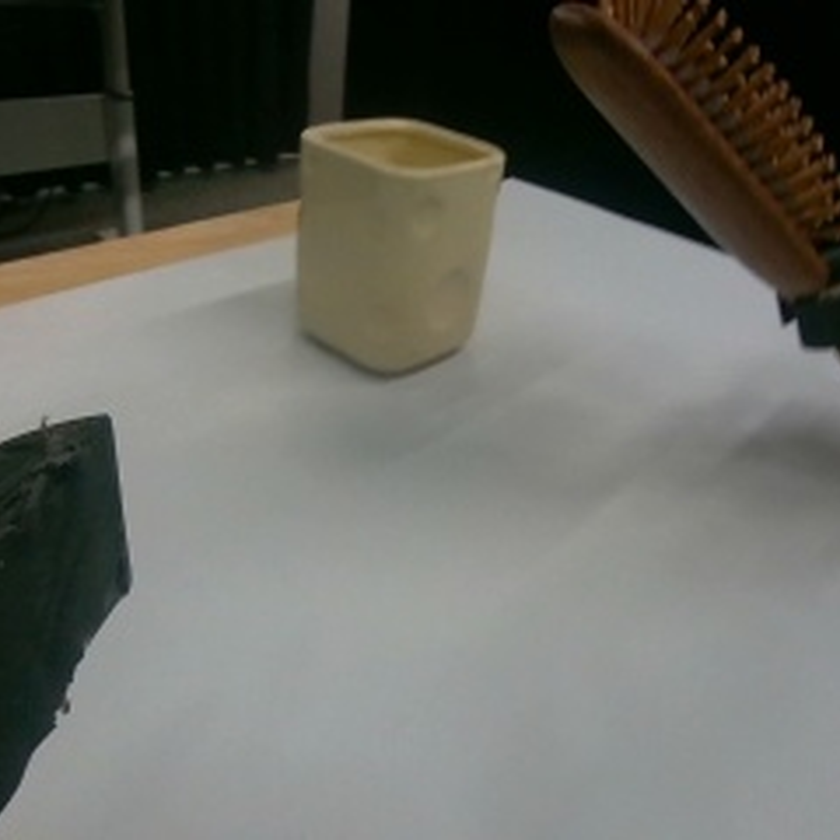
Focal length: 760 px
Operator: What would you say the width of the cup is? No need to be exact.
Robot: 97 millimetres
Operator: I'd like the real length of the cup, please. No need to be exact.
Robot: 140 millimetres
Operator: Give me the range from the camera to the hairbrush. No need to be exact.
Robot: 251 millimetres
